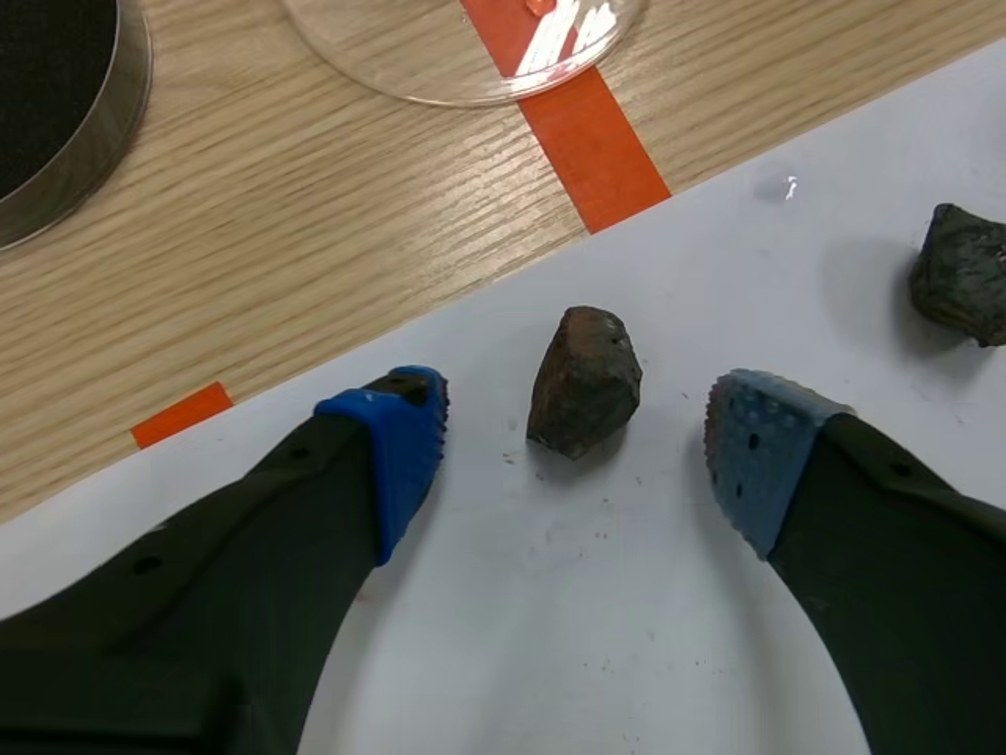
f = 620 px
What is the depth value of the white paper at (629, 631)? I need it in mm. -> 119 millimeters.
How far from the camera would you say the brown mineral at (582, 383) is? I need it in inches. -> 4.2 inches.
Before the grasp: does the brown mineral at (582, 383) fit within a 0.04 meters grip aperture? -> Yes.
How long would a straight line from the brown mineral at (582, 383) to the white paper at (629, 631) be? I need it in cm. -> 5.0 centimeters.
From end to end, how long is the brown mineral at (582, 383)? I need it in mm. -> 27 millimeters.
